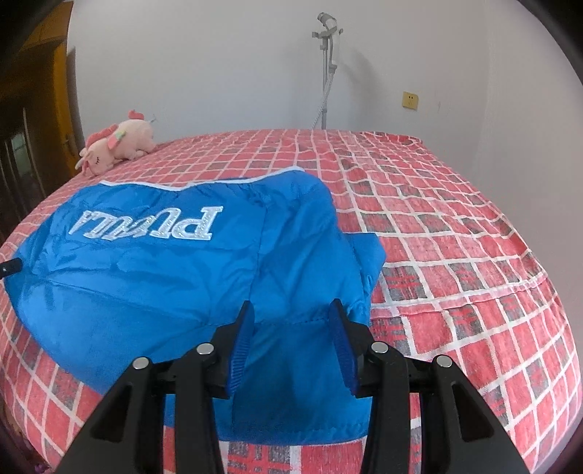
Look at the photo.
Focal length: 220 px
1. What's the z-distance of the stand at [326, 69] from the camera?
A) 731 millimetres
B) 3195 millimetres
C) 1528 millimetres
A)
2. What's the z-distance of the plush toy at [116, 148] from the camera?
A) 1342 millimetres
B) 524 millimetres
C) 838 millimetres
B)
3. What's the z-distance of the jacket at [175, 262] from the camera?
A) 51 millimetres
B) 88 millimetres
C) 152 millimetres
C)
